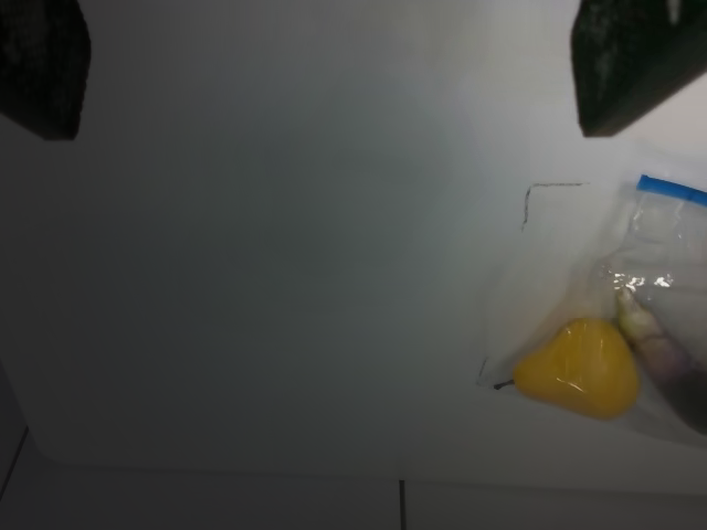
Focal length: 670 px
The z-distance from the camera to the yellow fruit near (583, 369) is 504 mm.
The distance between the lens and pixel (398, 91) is 410 mm.
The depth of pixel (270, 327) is 553 mm.
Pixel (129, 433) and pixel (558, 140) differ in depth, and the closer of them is pixel (558, 140).
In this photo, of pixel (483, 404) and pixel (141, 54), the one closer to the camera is pixel (141, 54).
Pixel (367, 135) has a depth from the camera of 431 mm.
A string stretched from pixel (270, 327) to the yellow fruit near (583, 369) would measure 246 mm.
